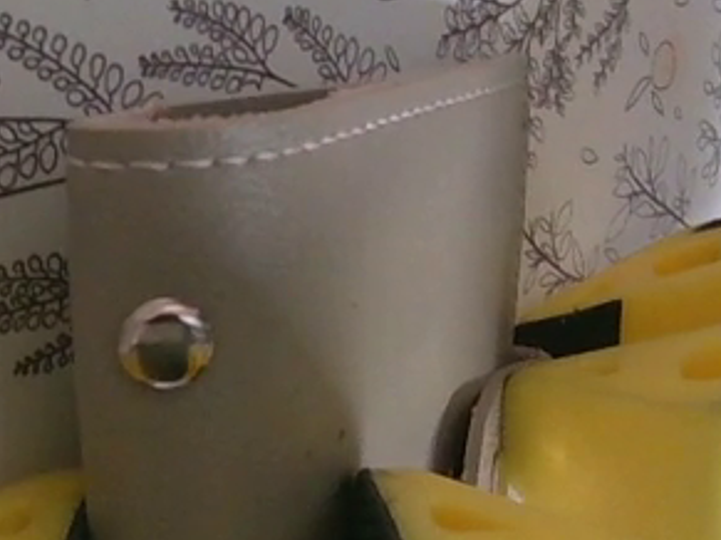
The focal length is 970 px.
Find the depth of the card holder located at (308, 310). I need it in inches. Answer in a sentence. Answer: The card holder located at (308, 310) sits 3.2 in from the camera.
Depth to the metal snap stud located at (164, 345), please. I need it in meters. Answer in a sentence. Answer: The metal snap stud located at (164, 345) has a depth from the camera of 0.071 m.
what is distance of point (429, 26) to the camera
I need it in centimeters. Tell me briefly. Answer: The depth of point (429, 26) is 12.4 cm.
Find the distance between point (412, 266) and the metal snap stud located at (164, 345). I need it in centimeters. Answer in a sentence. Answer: Measured in 3D, the distance from point (412, 266) to the metal snap stud located at (164, 345) is 3.4 cm.
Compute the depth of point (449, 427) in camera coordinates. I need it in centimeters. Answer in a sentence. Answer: From the viewpoint of this photo, point (449, 427) is 11.9 cm away.
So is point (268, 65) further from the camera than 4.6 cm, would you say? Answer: Yes
